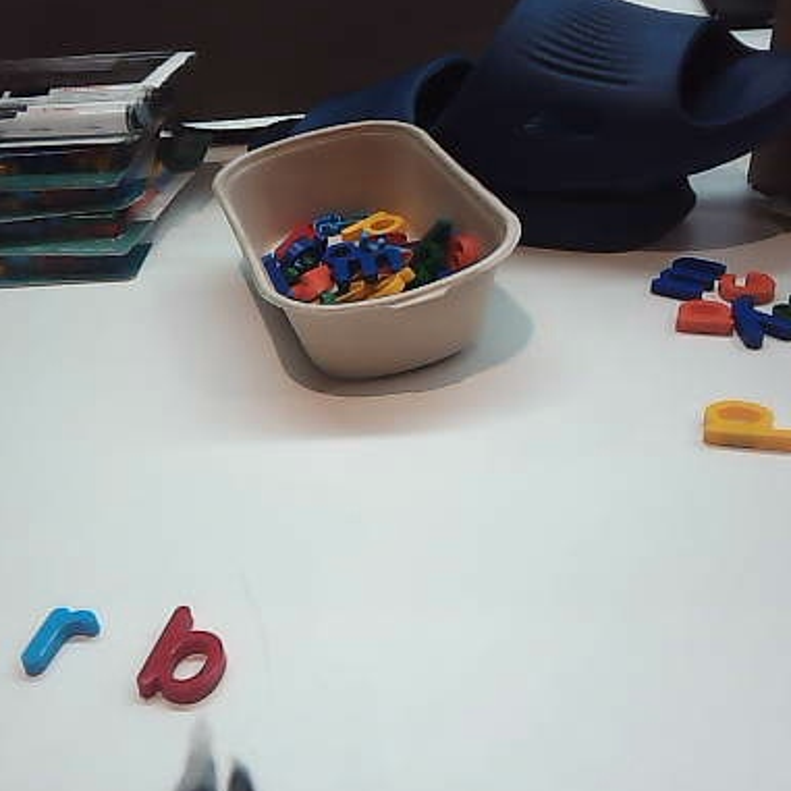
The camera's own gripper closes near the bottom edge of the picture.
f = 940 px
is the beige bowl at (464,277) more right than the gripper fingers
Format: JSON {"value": true}
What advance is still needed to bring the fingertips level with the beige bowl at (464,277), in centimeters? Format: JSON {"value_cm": 28.7}
